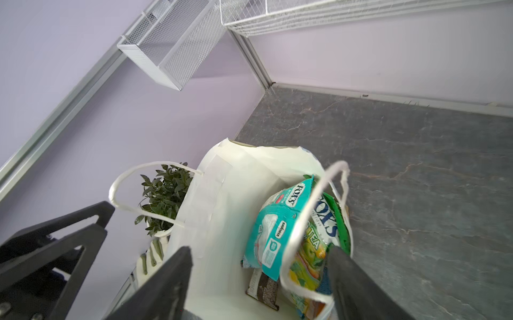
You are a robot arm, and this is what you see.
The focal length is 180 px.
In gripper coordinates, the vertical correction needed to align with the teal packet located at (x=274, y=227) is 101 mm down.
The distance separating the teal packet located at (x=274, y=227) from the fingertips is 151 mm.
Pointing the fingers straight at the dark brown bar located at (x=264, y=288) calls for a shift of 10 mm to the right and 217 mm down.
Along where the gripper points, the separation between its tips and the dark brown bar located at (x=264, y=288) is 102 mm.
